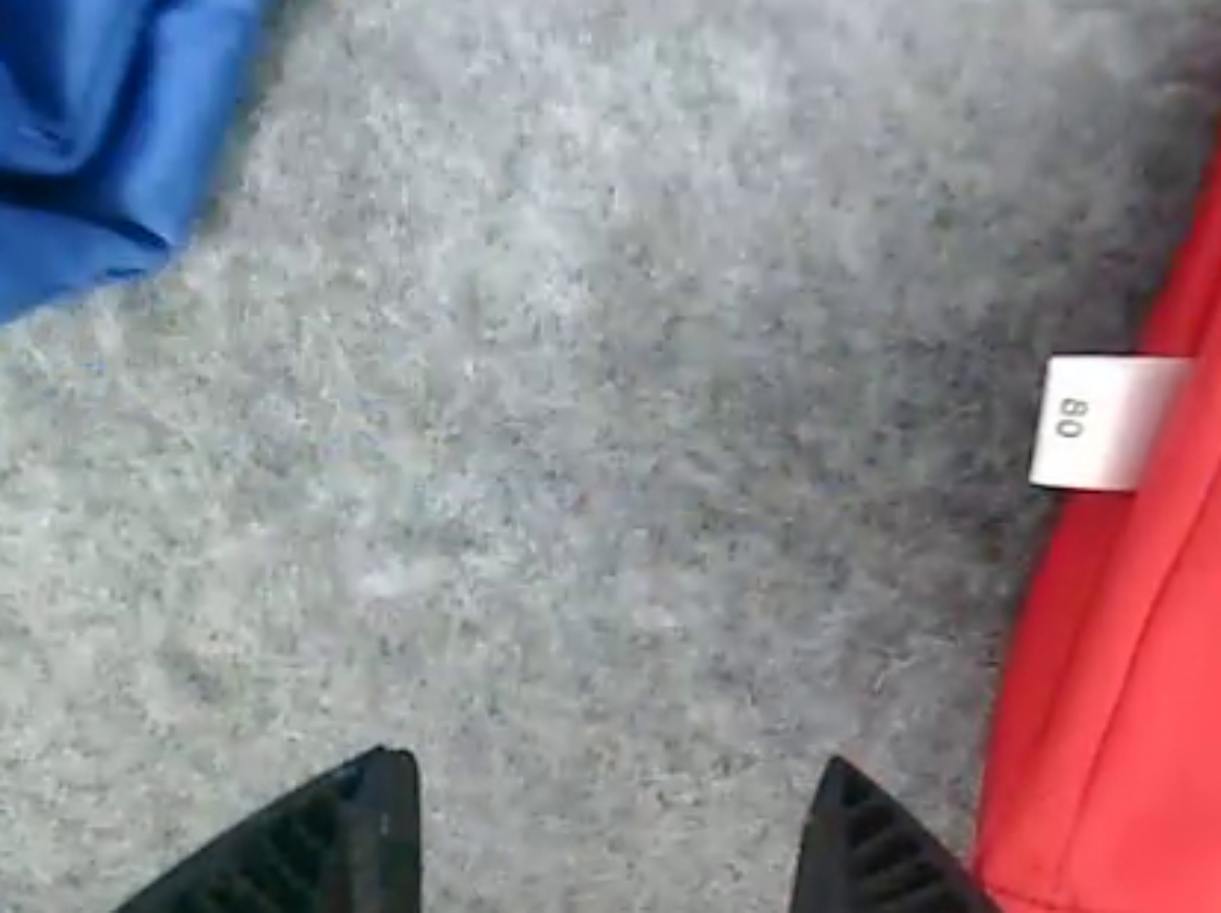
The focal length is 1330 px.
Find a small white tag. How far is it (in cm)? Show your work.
Pixel: (1104, 418)
Endpoints: (1103, 491), (1117, 356)
Apparent span = √((1117 - 1103)² + (491 - 356)²) = 136 px
Actual span ≈ 1.5 cm
Distance = focal length × actual span / apparent span = 1330 × 1.5 / 136 = 14.7 cm
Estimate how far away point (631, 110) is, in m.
0.153
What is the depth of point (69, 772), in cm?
18.2
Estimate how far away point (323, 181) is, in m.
0.155
